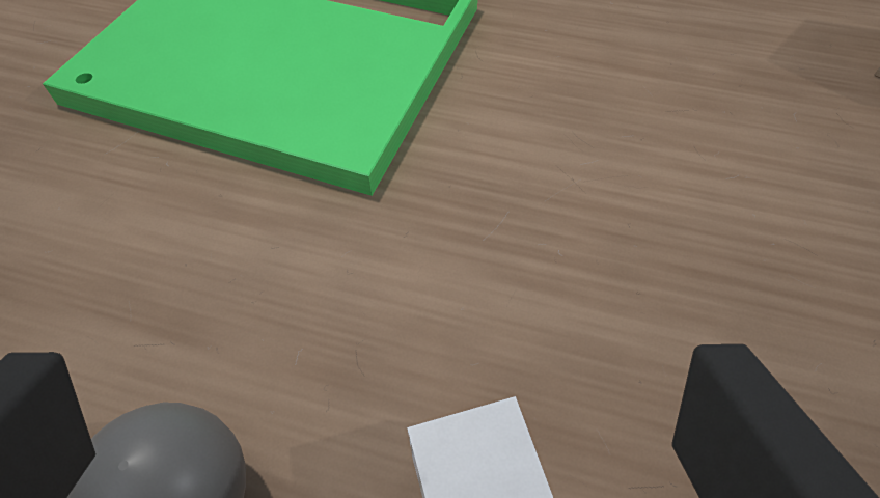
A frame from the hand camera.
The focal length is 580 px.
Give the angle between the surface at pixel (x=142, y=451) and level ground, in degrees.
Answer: 10
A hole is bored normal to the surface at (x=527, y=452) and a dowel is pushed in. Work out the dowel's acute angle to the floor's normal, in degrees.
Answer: 0
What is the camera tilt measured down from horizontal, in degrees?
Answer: 56
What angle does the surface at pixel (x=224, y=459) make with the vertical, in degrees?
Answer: 26
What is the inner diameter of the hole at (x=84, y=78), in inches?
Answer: 0.3
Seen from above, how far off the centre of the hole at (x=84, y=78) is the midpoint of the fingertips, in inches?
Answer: 8.4
